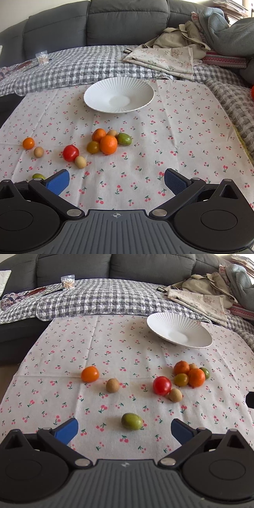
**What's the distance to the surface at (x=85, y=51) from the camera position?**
About 80.6 cm

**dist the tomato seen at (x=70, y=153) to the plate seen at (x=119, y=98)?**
About 25.5 cm

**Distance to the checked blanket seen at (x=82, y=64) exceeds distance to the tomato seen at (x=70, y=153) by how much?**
About 28.8 cm

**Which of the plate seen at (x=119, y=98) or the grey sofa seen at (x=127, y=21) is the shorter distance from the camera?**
The plate

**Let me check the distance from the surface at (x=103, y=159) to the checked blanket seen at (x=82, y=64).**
About 46.3 cm

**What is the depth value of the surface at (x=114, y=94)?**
About 48.3 cm

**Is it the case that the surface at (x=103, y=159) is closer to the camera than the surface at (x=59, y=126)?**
Yes

